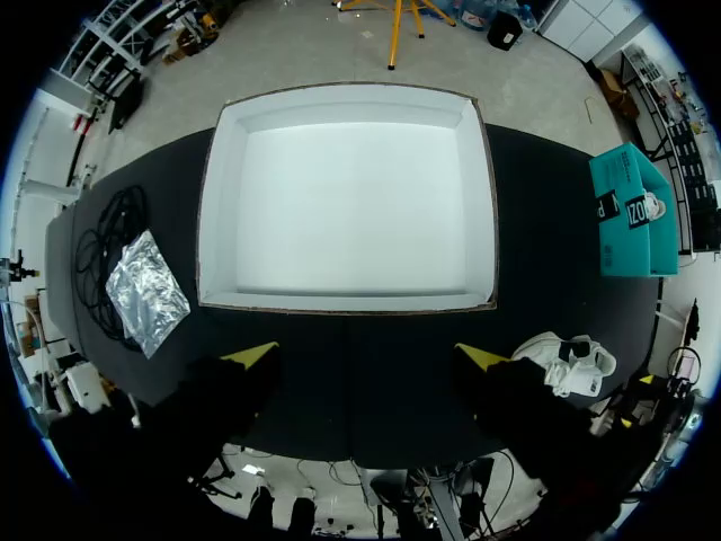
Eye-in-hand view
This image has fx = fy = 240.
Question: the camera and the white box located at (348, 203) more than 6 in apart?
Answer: yes

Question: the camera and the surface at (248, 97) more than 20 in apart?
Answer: no

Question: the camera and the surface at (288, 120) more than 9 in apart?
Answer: yes

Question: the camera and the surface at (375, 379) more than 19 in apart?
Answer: no

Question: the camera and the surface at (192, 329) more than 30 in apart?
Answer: no

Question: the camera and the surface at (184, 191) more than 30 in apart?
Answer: no

